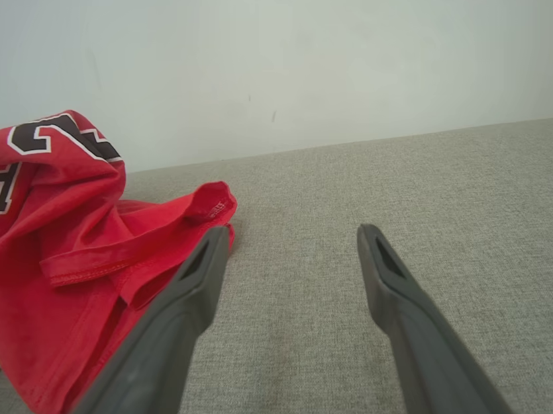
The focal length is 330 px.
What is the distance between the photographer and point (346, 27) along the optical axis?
43.4cm

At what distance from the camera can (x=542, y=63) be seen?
1.380ft

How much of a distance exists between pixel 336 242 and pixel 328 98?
33.4 centimetres

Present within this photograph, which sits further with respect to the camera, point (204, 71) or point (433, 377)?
point (204, 71)

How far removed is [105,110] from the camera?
546mm

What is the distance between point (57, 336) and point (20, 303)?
2.8 centimetres

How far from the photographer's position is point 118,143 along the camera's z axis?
0.576 meters

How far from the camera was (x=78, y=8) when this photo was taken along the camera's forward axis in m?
0.464

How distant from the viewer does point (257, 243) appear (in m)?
0.239

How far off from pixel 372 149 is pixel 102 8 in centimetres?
42.7

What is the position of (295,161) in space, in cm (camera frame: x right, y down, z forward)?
(2.1, -5.1, 35.4)

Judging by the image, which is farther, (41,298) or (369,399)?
(41,298)

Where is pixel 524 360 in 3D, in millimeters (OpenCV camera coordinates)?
(112, 70, 137)

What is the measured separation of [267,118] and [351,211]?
318 millimetres

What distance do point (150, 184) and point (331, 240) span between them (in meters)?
0.230

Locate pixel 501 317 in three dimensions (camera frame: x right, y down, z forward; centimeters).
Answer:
(11.4, 5.6, 15.4)

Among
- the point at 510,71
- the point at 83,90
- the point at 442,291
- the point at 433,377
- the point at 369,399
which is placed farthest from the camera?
the point at 83,90

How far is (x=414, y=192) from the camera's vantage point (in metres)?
0.253

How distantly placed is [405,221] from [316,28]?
0.339 metres

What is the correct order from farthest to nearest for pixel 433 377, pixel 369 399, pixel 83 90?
pixel 83 90, pixel 369 399, pixel 433 377

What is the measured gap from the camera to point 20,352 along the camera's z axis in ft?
0.546

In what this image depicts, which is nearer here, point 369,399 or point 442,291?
point 369,399

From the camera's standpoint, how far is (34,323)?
180 millimetres
